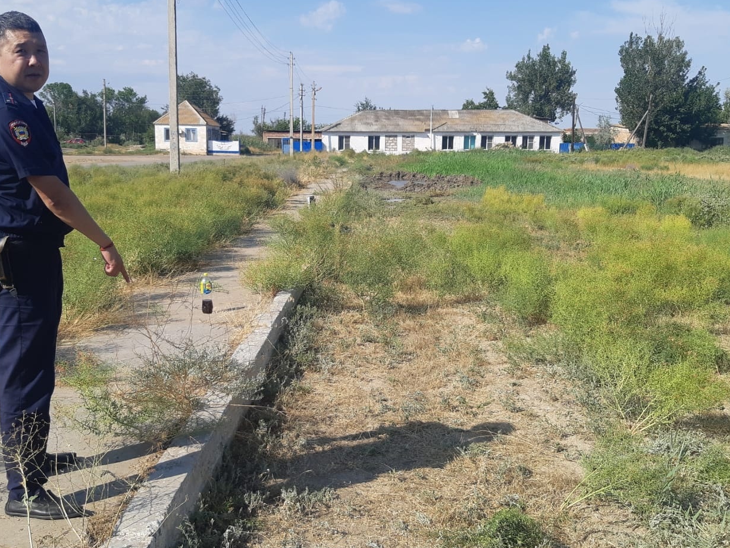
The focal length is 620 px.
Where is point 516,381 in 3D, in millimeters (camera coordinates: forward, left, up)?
(4874, -1172, -828)

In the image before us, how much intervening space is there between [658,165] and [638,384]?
37.0m

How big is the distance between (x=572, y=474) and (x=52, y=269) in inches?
112

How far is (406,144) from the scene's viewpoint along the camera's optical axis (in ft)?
205

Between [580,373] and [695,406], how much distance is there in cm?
106

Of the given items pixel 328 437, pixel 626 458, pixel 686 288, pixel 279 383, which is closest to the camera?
pixel 626 458

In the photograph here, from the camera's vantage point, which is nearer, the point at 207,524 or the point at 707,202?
the point at 207,524

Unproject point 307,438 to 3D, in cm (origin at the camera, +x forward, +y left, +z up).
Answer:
(369, 35, -98)

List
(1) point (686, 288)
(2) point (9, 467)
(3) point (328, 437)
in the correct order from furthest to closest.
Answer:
1. (1) point (686, 288)
2. (3) point (328, 437)
3. (2) point (9, 467)

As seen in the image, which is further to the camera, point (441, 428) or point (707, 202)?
point (707, 202)

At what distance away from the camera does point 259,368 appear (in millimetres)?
4359

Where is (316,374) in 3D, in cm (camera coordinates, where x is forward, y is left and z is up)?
(477, 38, -77)

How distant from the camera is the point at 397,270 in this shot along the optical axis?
713cm

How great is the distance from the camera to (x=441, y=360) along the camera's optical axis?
5202mm

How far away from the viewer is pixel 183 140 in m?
66.0

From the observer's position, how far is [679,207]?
1302 cm

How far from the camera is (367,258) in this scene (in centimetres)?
662

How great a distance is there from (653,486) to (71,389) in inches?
130

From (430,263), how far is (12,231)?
5380mm

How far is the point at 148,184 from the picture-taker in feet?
45.4

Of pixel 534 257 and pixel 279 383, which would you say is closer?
pixel 279 383

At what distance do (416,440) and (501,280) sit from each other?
11.5 feet

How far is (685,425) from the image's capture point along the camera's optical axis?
411 cm
